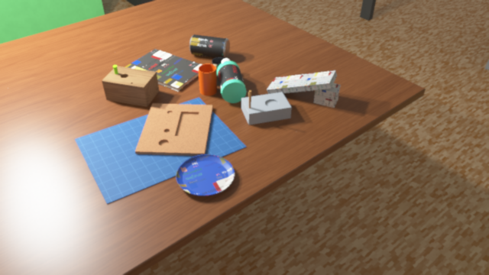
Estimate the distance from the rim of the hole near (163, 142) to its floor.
0.3 in
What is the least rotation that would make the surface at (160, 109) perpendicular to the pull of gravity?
0°
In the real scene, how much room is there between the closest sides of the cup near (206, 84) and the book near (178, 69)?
2.0 in
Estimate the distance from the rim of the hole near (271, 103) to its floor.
0.2 in
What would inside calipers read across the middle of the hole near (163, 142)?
1.0 in
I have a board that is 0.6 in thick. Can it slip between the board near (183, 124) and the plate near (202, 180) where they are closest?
no
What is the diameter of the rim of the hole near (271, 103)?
1.5 in
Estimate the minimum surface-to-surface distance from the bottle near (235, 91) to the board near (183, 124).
1.4 in
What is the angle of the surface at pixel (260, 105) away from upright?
90°
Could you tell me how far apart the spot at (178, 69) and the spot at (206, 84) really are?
6.4 in
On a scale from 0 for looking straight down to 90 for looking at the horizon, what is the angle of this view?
50°
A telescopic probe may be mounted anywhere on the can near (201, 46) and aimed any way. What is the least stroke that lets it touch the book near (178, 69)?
1.4 in
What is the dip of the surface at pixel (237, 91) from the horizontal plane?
90°
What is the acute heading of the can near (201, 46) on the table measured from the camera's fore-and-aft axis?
76°
